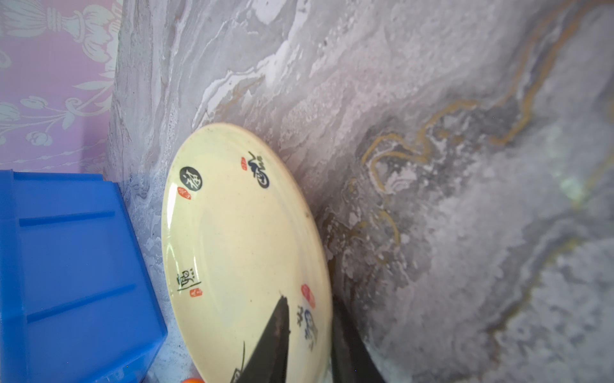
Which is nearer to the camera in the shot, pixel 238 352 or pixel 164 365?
pixel 238 352

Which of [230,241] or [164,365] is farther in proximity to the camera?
[164,365]

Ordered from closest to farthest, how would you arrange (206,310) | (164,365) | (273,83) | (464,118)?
(464,118) → (273,83) → (206,310) → (164,365)

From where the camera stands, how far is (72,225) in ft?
0.760

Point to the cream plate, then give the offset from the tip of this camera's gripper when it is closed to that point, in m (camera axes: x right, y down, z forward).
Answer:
[239, 232], offset (-0.042, -0.025, 0.035)

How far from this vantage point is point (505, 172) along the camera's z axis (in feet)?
0.203

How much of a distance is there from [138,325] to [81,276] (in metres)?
0.070

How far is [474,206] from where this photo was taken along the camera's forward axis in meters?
0.066

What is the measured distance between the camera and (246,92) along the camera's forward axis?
5.02 inches

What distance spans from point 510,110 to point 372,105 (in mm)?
41

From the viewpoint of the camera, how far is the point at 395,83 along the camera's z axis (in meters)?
0.078

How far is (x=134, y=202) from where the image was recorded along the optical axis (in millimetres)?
263

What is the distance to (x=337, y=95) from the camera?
92 millimetres

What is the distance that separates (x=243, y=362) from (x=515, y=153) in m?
0.166

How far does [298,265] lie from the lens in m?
0.102

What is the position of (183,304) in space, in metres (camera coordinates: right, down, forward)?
(-0.092, 0.081, 0.159)

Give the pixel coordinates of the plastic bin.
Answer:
(66, 265)

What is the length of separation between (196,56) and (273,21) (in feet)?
0.263

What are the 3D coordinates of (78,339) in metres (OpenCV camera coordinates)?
(-0.194, 0.120, 0.182)
